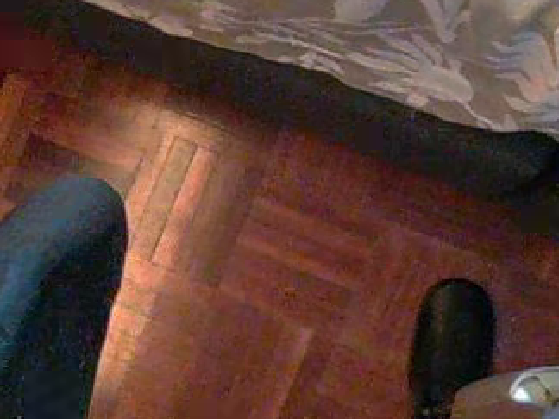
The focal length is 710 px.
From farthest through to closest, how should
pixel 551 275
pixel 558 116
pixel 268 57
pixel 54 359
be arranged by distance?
pixel 551 275, pixel 268 57, pixel 558 116, pixel 54 359

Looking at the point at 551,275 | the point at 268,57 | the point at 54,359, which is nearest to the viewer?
the point at 54,359

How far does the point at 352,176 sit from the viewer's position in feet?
2.243

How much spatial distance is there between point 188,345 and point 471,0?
1.660ft

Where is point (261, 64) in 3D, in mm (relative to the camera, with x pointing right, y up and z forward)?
(-14, 102, 484)

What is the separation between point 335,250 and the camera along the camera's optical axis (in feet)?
2.241

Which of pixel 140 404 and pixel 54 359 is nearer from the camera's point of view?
pixel 54 359

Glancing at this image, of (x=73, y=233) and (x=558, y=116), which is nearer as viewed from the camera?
(x=73, y=233)

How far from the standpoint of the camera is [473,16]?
0.282 m

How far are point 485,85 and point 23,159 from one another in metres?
0.541

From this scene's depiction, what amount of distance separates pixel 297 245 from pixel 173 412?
0.205 m

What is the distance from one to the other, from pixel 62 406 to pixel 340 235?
2.004 feet

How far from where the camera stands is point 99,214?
0.090 m

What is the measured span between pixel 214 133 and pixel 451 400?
1.119 feet

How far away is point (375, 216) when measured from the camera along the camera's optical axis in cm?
67.9

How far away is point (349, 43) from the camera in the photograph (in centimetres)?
36.8

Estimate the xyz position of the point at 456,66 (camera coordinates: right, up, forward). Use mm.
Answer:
(86, 70, 333)

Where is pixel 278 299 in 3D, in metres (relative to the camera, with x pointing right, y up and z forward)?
(-0.002, -0.087, 0.688)

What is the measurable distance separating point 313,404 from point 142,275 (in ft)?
0.697

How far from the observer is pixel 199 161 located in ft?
2.312

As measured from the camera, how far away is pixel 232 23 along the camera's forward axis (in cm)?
40.2

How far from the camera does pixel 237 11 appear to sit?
37.4 centimetres

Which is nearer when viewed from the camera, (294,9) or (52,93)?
(294,9)
